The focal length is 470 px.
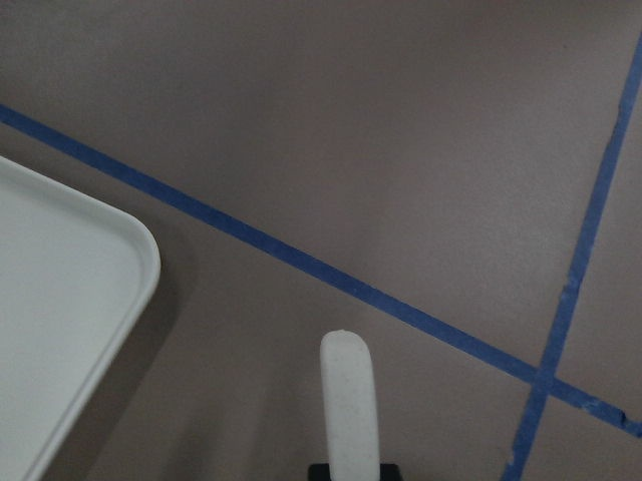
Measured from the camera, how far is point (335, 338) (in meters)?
0.174

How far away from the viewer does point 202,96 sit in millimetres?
286

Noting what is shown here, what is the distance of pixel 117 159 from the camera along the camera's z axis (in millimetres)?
268

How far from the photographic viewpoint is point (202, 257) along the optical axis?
0.838ft

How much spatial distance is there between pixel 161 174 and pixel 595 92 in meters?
0.288

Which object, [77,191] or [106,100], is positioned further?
[106,100]

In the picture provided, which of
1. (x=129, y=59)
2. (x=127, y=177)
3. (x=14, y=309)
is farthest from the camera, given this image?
(x=129, y=59)

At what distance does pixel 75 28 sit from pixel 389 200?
224 mm

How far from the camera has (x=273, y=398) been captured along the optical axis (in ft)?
0.778

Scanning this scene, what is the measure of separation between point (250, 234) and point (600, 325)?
0.673 feet

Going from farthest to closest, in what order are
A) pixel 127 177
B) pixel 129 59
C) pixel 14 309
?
pixel 129 59
pixel 127 177
pixel 14 309

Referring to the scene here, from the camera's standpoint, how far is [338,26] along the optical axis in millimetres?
311

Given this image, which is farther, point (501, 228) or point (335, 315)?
point (501, 228)

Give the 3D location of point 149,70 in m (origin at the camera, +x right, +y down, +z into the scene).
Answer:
(-0.106, -0.107, 0.288)

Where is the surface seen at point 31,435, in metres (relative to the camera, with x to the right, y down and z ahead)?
(-0.137, 0.091, 0.219)

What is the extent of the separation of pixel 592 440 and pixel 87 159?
316 mm

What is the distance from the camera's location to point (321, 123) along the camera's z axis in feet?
0.943

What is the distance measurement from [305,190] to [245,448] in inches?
5.57

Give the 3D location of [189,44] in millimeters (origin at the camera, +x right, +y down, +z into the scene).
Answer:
(-84, -126, 296)

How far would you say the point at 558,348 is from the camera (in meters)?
0.259

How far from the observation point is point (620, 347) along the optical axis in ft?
0.860

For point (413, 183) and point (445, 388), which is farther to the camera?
point (413, 183)

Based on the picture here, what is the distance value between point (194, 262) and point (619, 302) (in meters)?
0.244
